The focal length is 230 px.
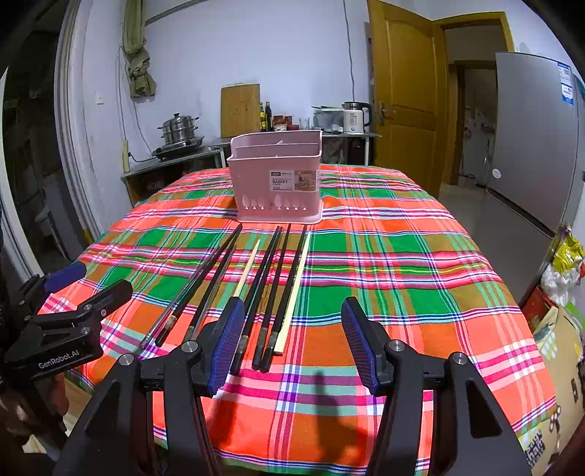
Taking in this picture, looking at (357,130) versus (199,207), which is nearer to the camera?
(199,207)

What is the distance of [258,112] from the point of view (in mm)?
1520

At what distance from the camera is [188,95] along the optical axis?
138.2 cm

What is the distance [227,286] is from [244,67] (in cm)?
185.2

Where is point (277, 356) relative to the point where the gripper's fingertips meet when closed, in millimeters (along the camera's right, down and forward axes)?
(-12, 56, 43)

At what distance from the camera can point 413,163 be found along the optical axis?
1643 mm

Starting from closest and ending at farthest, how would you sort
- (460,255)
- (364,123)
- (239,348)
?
(239,348) → (460,255) → (364,123)

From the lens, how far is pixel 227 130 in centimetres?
158.4

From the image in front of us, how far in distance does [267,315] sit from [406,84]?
1.935m

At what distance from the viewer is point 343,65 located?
1424 mm

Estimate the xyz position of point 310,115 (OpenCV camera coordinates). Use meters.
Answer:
(0.164, -1.077, 1.647)

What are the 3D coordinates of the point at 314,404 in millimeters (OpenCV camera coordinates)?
(17, 115, 133)

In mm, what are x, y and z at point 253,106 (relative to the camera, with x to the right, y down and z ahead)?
(-293, -1084, 1493)

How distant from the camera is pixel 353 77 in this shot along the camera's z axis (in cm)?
149.3

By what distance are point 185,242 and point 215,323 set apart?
0.933ft

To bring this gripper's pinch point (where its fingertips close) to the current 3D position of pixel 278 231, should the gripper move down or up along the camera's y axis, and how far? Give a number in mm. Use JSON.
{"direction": "up", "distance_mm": 59}

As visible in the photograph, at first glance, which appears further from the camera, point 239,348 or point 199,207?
point 199,207

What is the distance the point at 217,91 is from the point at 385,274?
1.860 meters

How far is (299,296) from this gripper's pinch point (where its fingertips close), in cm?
10.3

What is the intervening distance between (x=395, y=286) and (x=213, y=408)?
21.7 cm

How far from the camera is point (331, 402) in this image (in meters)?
0.133

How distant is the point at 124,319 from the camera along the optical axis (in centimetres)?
20.1

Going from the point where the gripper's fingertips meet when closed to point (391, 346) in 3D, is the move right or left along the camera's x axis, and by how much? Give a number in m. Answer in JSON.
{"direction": "right", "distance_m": 0.037}

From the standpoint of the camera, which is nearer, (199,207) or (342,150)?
(199,207)

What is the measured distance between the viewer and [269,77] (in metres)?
1.427

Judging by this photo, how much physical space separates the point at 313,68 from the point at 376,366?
6.643 ft

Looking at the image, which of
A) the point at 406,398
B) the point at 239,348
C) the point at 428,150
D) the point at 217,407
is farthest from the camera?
the point at 428,150
